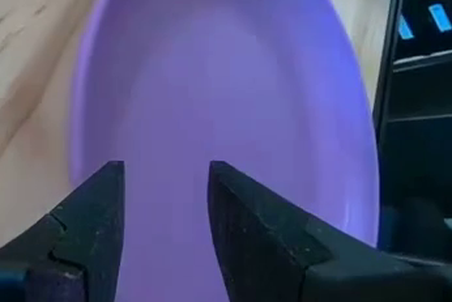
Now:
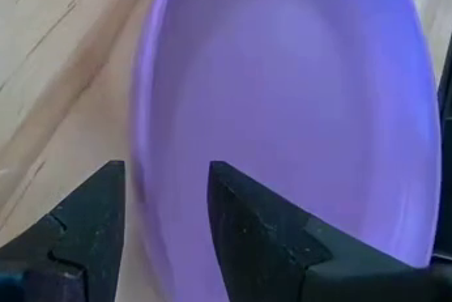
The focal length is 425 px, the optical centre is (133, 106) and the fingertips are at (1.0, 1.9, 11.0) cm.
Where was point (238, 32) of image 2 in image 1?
[174, 57]
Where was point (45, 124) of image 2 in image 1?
out of view
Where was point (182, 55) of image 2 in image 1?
[118, 84]
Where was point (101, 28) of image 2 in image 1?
[36, 62]
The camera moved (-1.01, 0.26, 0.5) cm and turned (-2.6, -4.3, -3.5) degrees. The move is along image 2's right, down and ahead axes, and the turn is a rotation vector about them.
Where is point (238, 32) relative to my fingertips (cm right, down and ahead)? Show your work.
In image 1: (174, 57)
Lens distortion: small
Without the rotation = (174, 57) rotated by (2.6, 4.3, 3.5) degrees = (210, 40)
Parallax in x = 210 - 238 = -28 px
Pixels from centre = 210 - 133 = 77 px
Depth = (focal length * move right - pixels from centre * move ahead) / parallax = (425 * (-1.01) - 77 * 0.5) / (-28) = (-429.25 - 38.5) / (-28) = -467.75 / (-28) = 16.7 cm
Right of the camera = (x - centre x) * depth / focal length = (238 - 133) * 16.7 / 425 = 4.1 cm
Down from the camera = (y - centre y) * depth / focal length = (32 - 106) * 16.7 / 425 = -2.9 cm
From the fingertips = (right, down, depth) - fingertips = (4.1, -2.9, 16.7) - (1.0, 1.9, 11.0) = (3.1, -4.8, 5.7) cm
Would closing now pinch that exact spot? no
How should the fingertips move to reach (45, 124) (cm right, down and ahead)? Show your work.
In image 1: out of view, so can't triangulate
Estimated depth ~ 12.3 cm
Right of the camera = (x - centre x) * depth / focal length = (45 - 133) * 12.3 / 425 = -2.5 cm
Down from the camera = (y - centre y) * depth / focal length = (124 - 106) * 12.3 / 425 = 0.5 cm
From the fingertips = (right, down, depth) - fingertips = (-2.5, 0.5, 12.3) - (1.0, 1.9, 11.0) = (-3.5, -1.4, 1.3) cm
Would closing now pinch that exact spot? no
